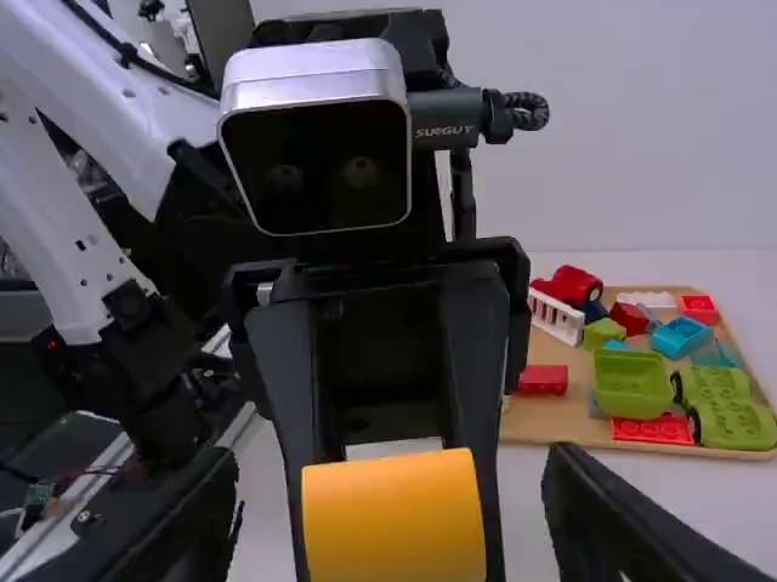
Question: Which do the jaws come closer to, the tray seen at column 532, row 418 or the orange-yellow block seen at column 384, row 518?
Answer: the orange-yellow block

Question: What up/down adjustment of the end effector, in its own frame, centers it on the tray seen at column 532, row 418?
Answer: 24.0 cm down

